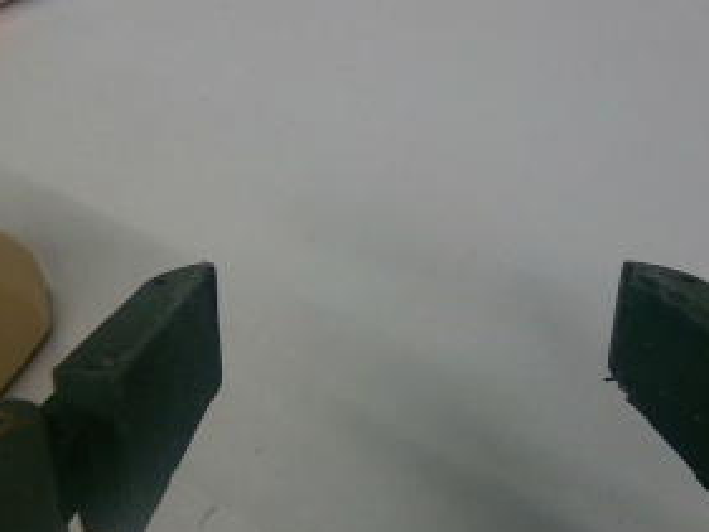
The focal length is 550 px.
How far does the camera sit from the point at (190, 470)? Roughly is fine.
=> about 140 mm
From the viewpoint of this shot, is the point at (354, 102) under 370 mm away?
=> yes
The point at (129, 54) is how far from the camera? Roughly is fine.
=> about 240 mm
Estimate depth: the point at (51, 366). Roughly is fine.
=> about 162 mm
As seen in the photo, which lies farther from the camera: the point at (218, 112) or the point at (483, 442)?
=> the point at (218, 112)
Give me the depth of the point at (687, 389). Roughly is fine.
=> about 78 mm
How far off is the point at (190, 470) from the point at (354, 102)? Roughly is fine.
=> about 134 mm
